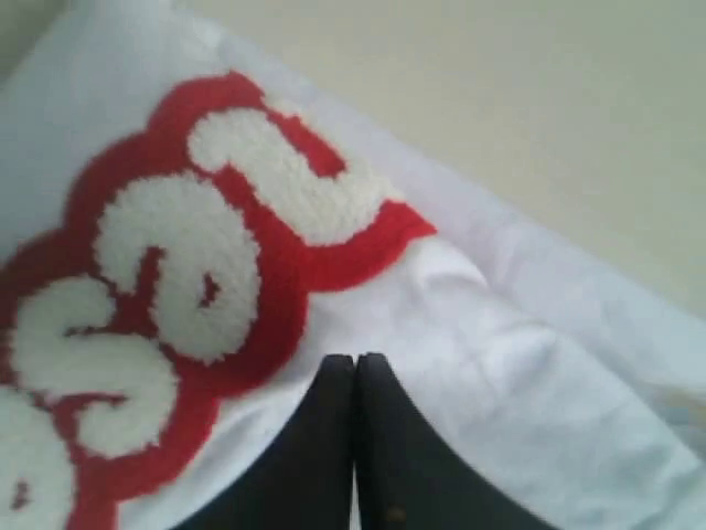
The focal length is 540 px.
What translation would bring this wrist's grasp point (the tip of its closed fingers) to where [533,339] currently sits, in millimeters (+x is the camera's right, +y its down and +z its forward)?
(55, -4, 48)

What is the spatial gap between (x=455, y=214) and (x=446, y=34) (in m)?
0.061

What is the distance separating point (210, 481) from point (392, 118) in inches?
5.00

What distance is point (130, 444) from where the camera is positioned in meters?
0.169

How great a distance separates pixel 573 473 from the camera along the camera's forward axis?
166mm

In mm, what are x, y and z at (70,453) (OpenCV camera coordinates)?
(-87, 65, 170)

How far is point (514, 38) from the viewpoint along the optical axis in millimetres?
182

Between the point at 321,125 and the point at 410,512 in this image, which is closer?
the point at 410,512

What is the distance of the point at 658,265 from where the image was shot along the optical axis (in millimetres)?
171

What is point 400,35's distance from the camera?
0.605 ft

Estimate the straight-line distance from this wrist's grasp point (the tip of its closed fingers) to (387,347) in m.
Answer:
0.047

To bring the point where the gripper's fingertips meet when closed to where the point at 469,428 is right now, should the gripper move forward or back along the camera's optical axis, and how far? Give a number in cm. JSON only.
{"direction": "forward", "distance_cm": 4.8}

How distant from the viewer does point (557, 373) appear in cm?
17.0

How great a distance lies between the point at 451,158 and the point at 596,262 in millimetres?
56

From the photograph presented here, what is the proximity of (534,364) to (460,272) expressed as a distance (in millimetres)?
36

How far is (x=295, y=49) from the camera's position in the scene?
0.605 feet

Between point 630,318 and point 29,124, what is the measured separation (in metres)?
0.205

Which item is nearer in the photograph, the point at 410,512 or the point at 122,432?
the point at 410,512

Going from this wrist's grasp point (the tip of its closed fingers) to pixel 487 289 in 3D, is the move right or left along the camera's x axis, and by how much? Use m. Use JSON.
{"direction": "right", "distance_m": 0.041}

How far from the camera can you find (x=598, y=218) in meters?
0.174

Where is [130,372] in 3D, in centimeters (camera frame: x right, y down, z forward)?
(-6.9, 4.0, 17.1)

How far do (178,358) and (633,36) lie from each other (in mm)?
180

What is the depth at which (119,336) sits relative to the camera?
173mm

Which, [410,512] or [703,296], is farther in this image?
[703,296]

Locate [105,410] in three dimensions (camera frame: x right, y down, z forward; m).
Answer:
(-0.076, 0.052, 0.170)
